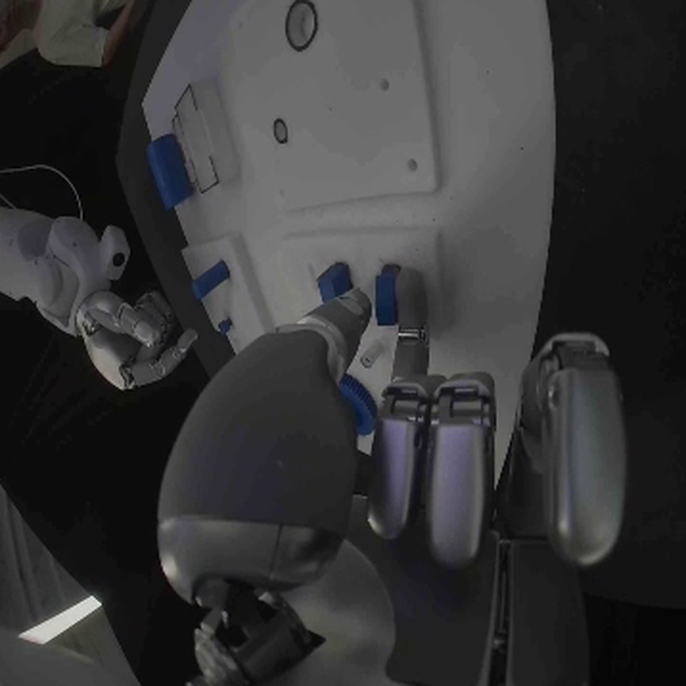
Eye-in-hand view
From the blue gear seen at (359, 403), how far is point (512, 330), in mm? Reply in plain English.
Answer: The distance from the blue gear seen at (359, 403) to point (512, 330) is 133 mm.
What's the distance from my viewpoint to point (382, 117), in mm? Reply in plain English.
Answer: The depth at point (382, 117) is 99 mm.
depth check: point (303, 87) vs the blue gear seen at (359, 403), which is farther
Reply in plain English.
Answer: In this photo, of point (303, 87) and the blue gear seen at (359, 403), the more distant one is the blue gear seen at (359, 403).
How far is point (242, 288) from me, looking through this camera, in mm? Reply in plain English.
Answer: From the viewpoint of this photo, point (242, 288) is 240 mm away.
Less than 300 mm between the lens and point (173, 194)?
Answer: Yes.
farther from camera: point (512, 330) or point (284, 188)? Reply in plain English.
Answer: When point (512, 330) and point (284, 188) are compared by camera distance, the farther is point (284, 188).
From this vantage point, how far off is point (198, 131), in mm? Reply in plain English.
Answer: Relative to the camera, point (198, 131) sits at a depth of 158 mm.
